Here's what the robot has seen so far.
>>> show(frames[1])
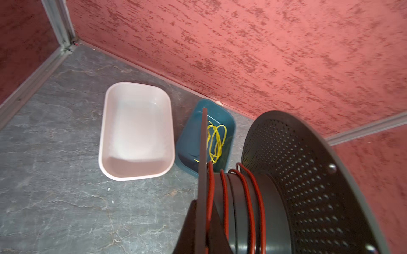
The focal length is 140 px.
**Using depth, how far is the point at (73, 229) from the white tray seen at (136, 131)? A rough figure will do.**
23 centimeters

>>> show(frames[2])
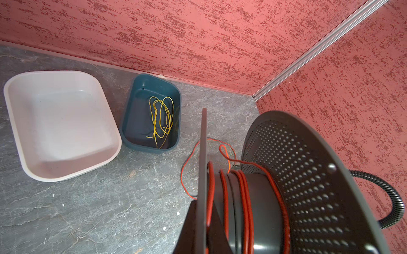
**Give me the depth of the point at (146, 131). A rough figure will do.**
46 centimeters

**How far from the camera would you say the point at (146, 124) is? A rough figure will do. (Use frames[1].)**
44 centimeters

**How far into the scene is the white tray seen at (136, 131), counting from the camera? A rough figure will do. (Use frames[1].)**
42 centimeters

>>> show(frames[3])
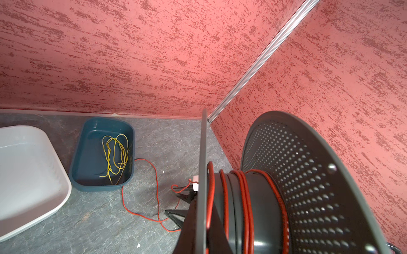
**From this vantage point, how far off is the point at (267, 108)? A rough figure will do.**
81 centimeters

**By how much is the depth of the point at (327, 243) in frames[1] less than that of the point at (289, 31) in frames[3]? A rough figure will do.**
64 centimeters

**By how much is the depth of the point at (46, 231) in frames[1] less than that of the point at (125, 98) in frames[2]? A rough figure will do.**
20 centimeters

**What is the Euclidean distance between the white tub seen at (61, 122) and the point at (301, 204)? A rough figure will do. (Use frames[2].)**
50 centimeters

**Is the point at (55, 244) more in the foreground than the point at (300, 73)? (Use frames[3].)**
Yes

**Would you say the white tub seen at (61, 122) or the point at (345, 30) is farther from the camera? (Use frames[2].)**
The point at (345, 30)

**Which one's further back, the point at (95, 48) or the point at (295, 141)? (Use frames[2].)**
The point at (95, 48)

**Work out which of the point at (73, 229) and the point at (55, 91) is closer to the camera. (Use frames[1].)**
The point at (73, 229)

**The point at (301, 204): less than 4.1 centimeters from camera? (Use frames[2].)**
No

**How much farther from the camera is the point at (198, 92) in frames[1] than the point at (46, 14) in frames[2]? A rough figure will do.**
25 centimeters

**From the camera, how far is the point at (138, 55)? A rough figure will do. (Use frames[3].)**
50 centimeters

